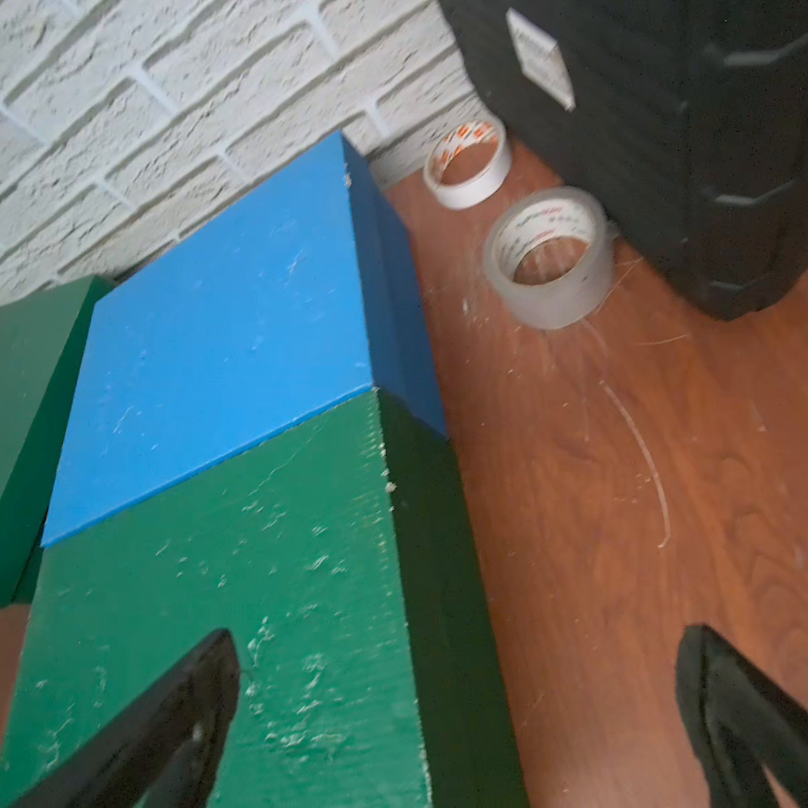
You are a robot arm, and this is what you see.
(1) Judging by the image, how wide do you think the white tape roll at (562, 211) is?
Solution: Just about 9.2 centimeters.
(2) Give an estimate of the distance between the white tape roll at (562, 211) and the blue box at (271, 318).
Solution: Straight line: 24.4 centimeters.
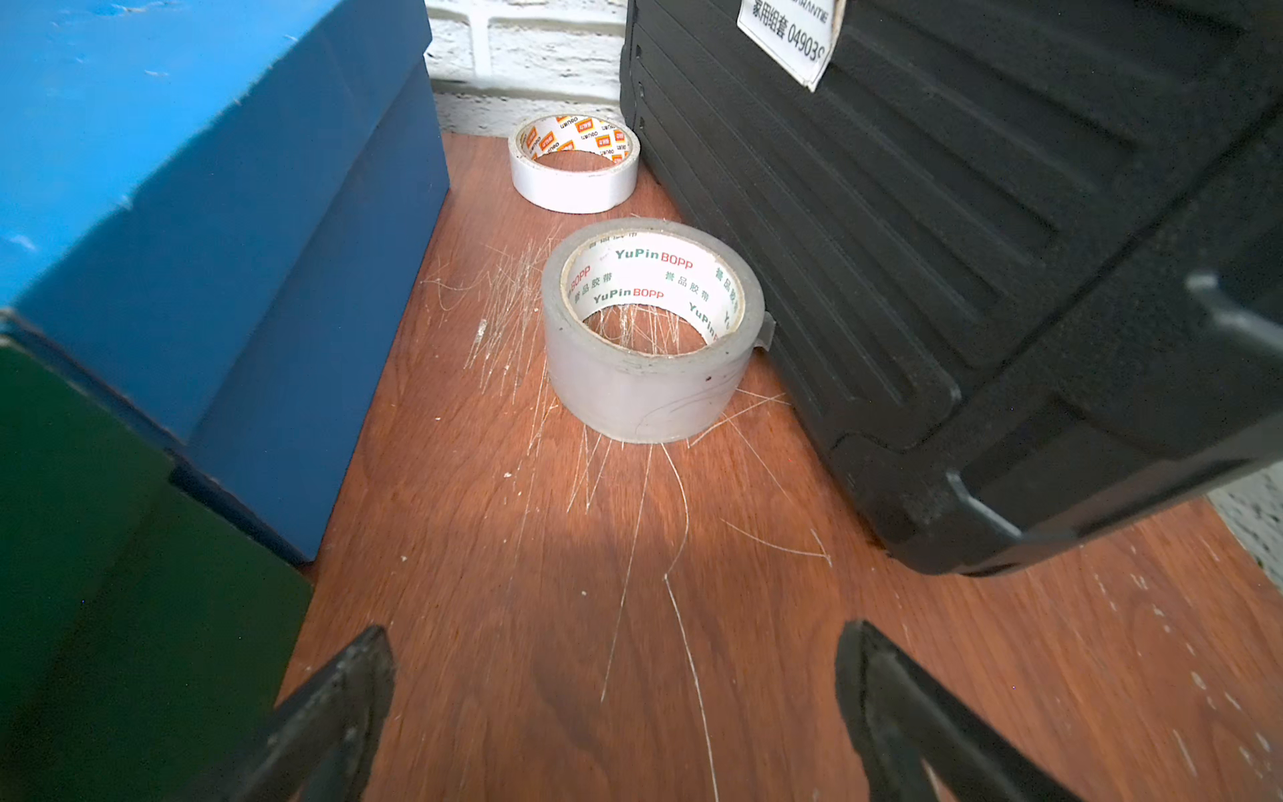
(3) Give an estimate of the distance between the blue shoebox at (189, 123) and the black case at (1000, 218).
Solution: Straight line: 19.4 centimeters.
